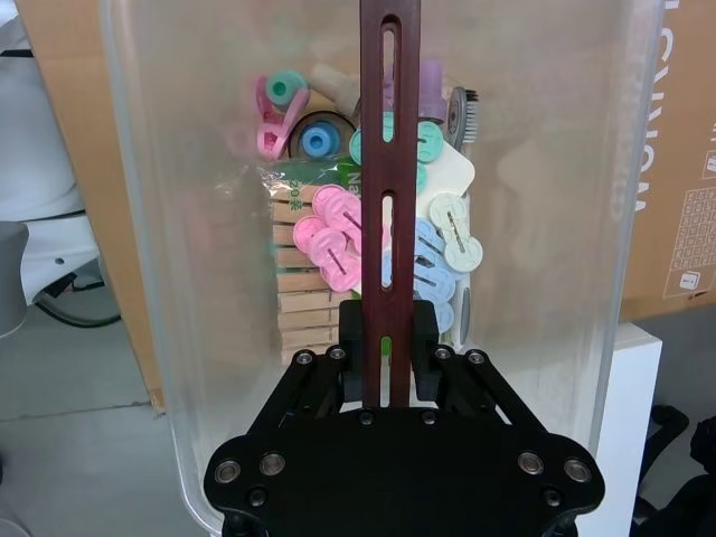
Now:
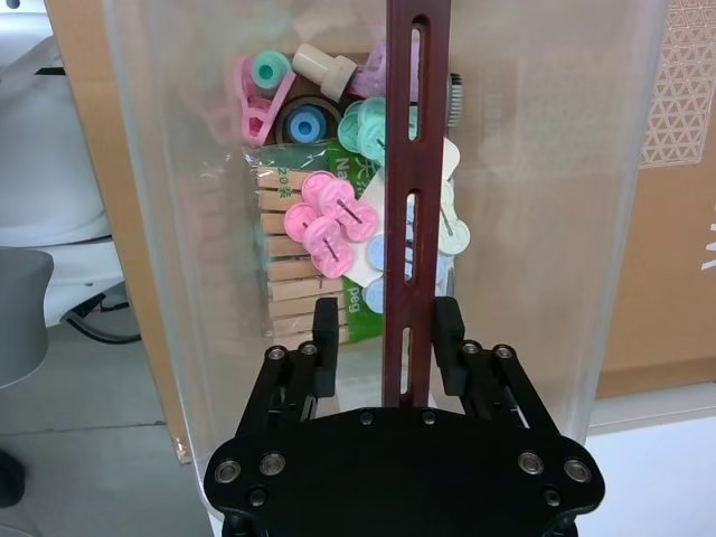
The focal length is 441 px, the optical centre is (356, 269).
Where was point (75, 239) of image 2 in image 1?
[47, 215]
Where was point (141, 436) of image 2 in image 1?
[118, 419]
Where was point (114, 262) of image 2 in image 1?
[86, 236]
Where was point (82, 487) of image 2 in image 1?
[61, 472]
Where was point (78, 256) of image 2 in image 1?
[51, 231]
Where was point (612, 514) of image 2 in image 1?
hidden
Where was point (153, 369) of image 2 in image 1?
[128, 325]
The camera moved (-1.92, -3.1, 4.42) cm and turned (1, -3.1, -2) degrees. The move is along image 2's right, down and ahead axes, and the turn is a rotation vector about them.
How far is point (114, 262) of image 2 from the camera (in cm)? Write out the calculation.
In image 1: (86, 236)
Lens distortion: small
Corrected for the turn = (86, 236) rotated by (-1, 3.1, 2) degrees = (119, 236)
Disparity in y = 236 - 262 = -26 px
Pixels from centre = 236 - 269 = -33 px
Depth = (focal length * move down - pixels from centre * move ahead) / disparity = (441 * (-3.1) - (-33) * 4.42) / (-26) = (-1367.1 - (-145.86)) / (-26) = -1221.24 / (-26) = 47.0 cm
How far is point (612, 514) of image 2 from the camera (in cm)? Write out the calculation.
In image 1: hidden, so can't triangulate
Depth by eye ~ 42.2 cm
